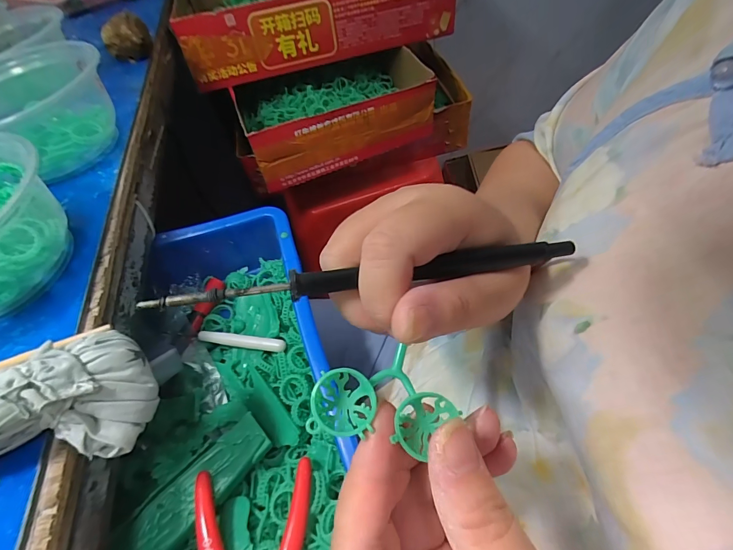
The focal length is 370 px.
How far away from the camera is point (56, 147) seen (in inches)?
11.86

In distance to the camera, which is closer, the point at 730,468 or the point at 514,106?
the point at 730,468

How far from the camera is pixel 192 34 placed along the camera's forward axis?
497 mm

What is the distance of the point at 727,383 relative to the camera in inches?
4.64

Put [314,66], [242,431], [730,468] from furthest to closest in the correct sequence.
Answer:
[314,66] → [242,431] → [730,468]

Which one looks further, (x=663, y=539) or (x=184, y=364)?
(x=184, y=364)

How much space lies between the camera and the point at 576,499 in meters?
0.17

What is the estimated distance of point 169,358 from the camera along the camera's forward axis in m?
0.31

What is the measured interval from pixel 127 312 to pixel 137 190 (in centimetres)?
11.9

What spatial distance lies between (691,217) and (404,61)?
57.5cm

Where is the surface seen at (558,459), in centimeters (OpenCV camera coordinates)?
(9.5, 9.1, 18.3)

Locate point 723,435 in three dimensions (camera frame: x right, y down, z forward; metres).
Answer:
(0.108, 0.048, 0.112)

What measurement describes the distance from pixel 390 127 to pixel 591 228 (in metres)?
0.42

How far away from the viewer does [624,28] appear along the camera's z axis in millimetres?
953

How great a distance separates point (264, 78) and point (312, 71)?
0.07m

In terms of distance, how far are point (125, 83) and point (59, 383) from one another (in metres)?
0.34

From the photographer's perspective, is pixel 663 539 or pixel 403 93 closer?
pixel 663 539

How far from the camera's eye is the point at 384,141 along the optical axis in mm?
541

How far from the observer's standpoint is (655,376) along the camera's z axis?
0.420 feet

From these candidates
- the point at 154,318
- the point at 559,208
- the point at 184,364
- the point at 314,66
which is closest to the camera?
the point at 559,208

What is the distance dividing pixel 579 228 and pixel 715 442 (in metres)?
0.09

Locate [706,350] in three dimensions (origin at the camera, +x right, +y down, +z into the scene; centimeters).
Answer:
(11.4, 2.5, 12.4)

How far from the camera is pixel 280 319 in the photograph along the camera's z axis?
0.34 metres
